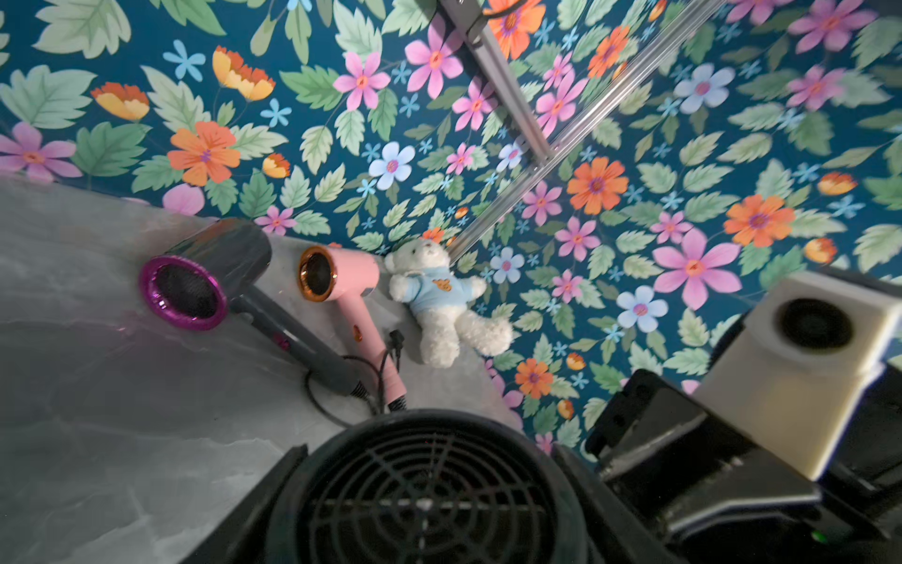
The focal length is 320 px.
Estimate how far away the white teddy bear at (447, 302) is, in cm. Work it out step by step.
Actual size ≈ 22.9 cm
Edges: (415, 239), (468, 344)
Size in the image = sqrt((468 - 415)^2 + (344 - 239)^2) = 118 px
Distance from the camera = focal length * actual size / size in the image = 320 * 22.9 / 118 = 62.1 cm
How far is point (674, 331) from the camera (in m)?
0.619
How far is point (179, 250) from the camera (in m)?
0.277
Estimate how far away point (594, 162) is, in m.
0.717
